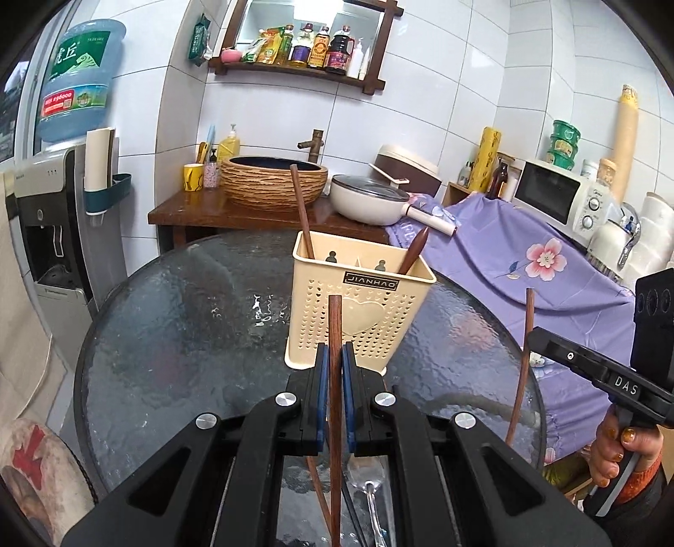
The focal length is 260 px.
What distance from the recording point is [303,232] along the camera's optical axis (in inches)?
10.96

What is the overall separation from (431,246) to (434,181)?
0.37 metres

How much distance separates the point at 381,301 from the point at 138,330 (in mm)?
335

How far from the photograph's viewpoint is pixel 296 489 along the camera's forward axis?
18.2 cm

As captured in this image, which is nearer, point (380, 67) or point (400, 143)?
point (380, 67)

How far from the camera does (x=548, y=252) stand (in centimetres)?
66.0

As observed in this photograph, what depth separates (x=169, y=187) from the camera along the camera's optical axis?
765 millimetres

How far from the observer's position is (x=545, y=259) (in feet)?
2.17

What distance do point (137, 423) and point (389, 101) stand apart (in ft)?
4.42

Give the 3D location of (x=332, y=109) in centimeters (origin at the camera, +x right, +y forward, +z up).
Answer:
(-1.5, 96.3, 77.0)

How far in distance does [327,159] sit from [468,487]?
1.22 m

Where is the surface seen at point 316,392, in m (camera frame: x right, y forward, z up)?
(-0.007, 0.084, -0.038)

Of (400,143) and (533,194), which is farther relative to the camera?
(400,143)

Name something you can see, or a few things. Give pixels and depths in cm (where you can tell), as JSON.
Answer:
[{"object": "woven basin", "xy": [274, 183], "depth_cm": 70.7}, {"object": "brown chopstick", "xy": [301, 211], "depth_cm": 27.2}, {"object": "clear spoon", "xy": [371, 497]}, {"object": "dark wooden handle", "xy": [415, 250], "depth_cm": 28.9}, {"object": "round glass desk", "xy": [169, 337]}, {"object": "cream utensil holder", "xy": [362, 312], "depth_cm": 26.2}]

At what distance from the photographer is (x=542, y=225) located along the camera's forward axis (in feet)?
2.34

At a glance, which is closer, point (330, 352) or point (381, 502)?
point (330, 352)

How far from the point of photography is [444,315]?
48.9 cm

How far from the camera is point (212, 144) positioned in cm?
92.3
